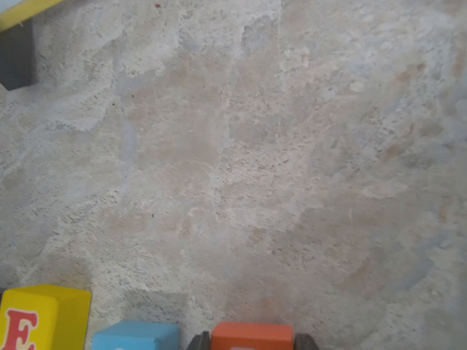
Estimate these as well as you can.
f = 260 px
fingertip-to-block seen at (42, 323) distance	9.3 centimeters
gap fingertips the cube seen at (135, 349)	4.8 centimeters
